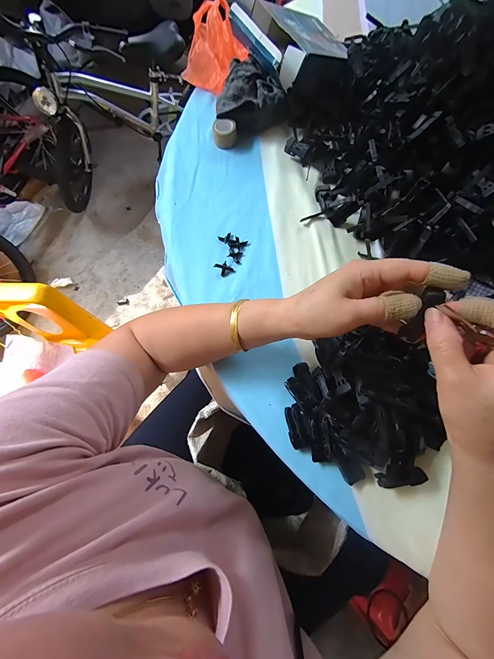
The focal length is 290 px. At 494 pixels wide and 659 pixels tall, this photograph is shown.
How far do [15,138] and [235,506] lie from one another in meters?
1.953

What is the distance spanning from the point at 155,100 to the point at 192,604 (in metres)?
1.654

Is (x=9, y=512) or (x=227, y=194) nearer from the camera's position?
(x=9, y=512)

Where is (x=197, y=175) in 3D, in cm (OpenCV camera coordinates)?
(-7.8, -24.3, 45.1)

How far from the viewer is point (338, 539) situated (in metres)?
0.419

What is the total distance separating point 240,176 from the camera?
44.9 cm

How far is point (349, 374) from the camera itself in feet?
0.966

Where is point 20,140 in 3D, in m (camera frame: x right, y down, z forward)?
(-1.108, -0.924, 1.393)

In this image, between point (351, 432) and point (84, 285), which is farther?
point (84, 285)

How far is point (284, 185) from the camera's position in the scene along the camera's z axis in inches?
17.01

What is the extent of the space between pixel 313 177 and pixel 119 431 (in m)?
0.427

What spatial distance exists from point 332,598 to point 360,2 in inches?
44.80

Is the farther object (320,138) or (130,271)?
(130,271)

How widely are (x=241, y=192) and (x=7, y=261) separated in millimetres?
1397

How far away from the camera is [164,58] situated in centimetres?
110.9

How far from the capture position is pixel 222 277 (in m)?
0.391

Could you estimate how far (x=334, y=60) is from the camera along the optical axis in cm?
43.1

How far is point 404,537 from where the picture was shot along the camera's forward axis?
294 mm

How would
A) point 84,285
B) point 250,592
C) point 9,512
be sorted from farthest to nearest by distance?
point 84,285, point 250,592, point 9,512

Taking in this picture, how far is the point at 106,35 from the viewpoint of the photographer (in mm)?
914

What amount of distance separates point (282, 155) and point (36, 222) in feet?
5.348

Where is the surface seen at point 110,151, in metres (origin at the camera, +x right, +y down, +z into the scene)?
(-0.814, -1.063, 1.707)

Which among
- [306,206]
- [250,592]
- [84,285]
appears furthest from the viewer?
[84,285]
